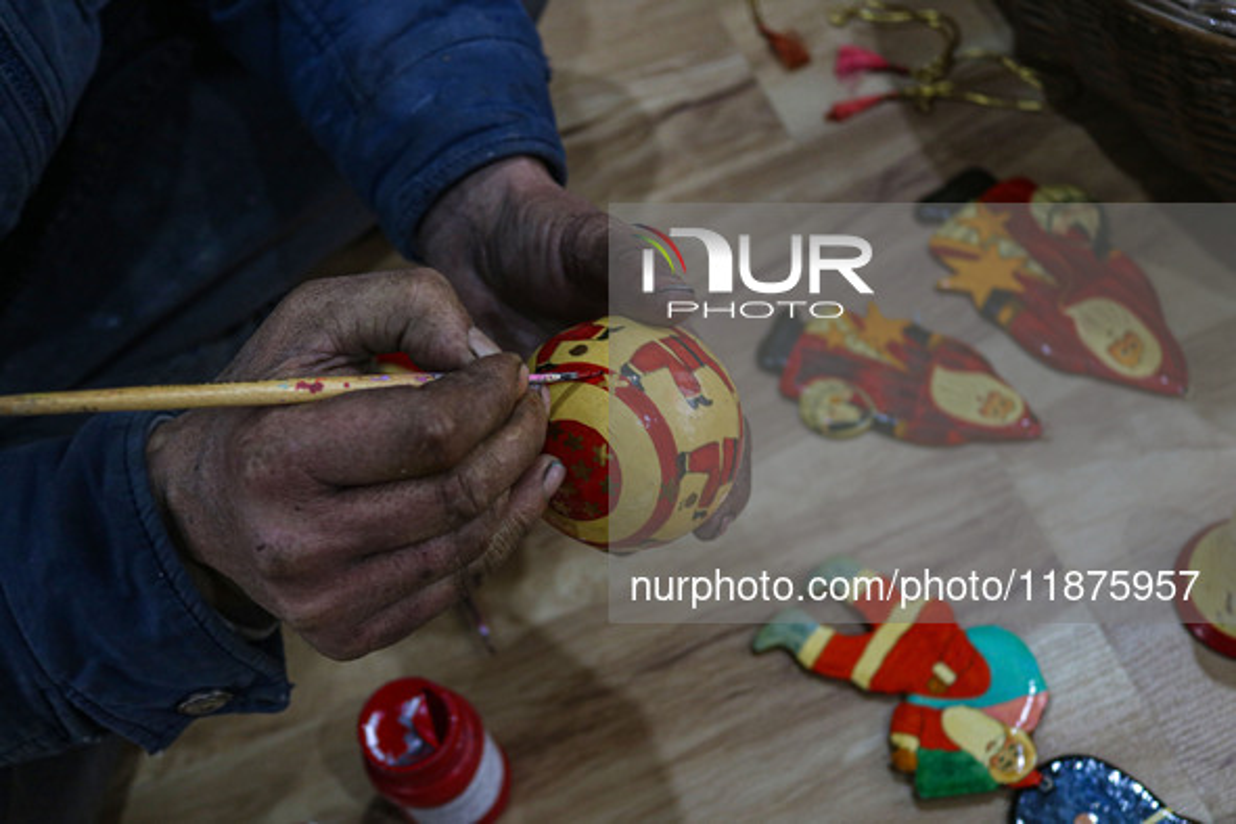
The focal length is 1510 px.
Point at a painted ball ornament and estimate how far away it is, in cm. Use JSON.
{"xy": [638, 433], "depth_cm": 44.5}
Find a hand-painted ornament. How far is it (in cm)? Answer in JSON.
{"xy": [931, 678], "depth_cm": 53.5}
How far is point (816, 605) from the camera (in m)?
0.566
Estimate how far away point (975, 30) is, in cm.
69.9
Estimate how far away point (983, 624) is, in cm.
55.6
